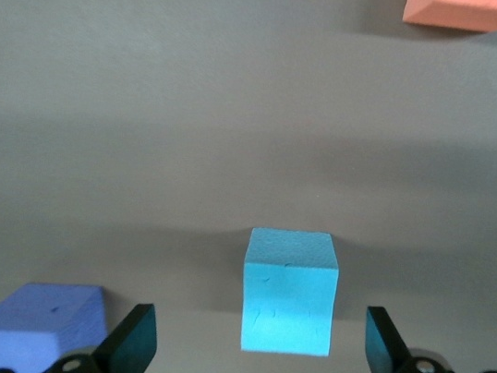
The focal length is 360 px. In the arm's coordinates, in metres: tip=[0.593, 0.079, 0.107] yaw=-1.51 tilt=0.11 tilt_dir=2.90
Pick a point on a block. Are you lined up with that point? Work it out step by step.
Block: at (290, 265)
Going straight down, the gripper lands at: (272, 258)
Gap right in the picture: about 0.012 m
Gap up in the picture: about -0.002 m
Picture right, in the arm's axes = (cos(yaw), sin(yaw)) = (cos(-1.51), sin(-1.51)) = (0.061, -0.998)
Picture up, in the arm's axes = (-sin(yaw), cos(yaw)) = (0.998, 0.061)
Move = gap right * picture right + gap up * picture up = 0.012 * (0.061, -0.998) + (-0.002) * (0.998, 0.061) = (-0.001, -0.012) m
Goal = tip + move = (0.593, 0.079) + (-0.001, -0.012) = (0.592, 0.067) m
Distance to move = sqrt((-0.001)^2 + (-0.012)^2) = 0.012 m
Lined up (within 0.02 m)? 0.012 < 0.02, so yes
